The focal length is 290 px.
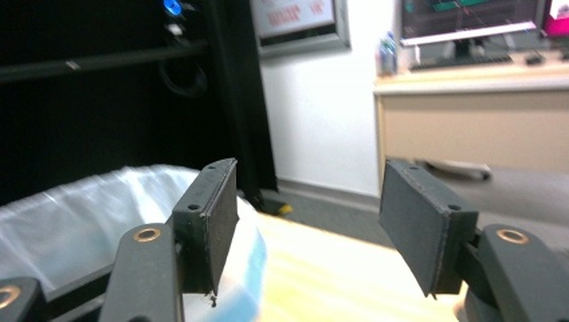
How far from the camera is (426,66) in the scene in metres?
1.534

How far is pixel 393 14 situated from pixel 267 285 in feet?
5.129

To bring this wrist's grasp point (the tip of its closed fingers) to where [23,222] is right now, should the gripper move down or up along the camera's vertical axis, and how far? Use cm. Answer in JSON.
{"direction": "down", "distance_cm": 5.4}

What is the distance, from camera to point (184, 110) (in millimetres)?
1572

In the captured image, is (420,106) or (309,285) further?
(420,106)

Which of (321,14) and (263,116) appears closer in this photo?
(321,14)

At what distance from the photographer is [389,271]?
0.492m

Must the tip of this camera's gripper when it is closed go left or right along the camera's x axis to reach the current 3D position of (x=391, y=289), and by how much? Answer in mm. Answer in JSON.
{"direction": "right", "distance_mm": 161}

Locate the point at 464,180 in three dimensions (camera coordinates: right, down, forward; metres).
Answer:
(1.150, 0.126, 1.840)

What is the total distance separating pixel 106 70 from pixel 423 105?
1423 millimetres

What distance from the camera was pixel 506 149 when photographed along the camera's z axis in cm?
123.4

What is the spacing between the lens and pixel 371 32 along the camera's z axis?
1367 mm

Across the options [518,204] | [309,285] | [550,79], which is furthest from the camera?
[518,204]

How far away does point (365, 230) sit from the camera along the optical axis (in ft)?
5.184

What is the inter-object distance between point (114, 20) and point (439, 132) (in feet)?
5.010

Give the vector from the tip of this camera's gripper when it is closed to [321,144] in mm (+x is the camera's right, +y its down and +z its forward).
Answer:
(222, -108, 1688)

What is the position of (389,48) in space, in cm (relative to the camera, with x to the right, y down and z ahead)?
(51.6, -54.4, 141.3)

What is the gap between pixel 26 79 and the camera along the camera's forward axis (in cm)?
103.5

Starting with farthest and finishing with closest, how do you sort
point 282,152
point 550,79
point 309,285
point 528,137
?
point 282,152
point 528,137
point 550,79
point 309,285

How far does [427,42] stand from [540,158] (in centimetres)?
80.4

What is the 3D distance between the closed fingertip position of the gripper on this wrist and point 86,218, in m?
0.311

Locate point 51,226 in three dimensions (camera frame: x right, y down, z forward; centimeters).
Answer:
(-24.3, 6.8, 30.2)

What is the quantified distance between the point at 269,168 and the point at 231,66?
623 millimetres

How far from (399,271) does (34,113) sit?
1311 millimetres

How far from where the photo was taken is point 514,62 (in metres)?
1.279

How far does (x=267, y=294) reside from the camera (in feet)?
1.615
